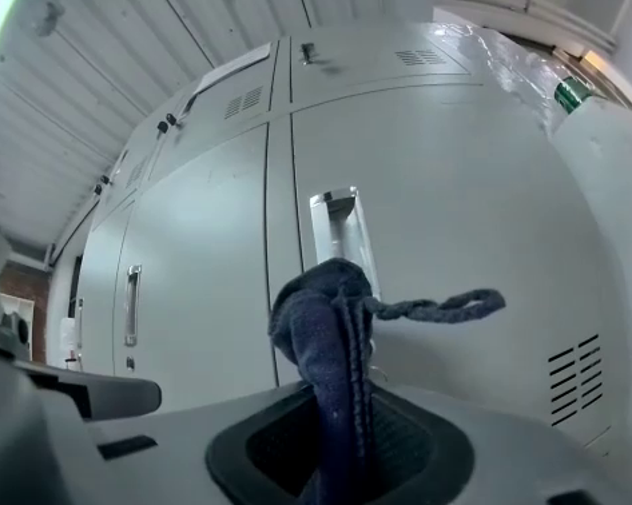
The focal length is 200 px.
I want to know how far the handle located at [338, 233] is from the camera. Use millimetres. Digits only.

161

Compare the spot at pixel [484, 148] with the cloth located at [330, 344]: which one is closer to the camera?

cloth located at [330, 344]

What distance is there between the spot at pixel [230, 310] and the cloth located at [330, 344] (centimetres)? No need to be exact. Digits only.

12

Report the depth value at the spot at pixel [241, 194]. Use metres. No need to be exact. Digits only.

0.21

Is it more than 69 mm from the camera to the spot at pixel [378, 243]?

Yep.

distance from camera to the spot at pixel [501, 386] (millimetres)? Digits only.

83

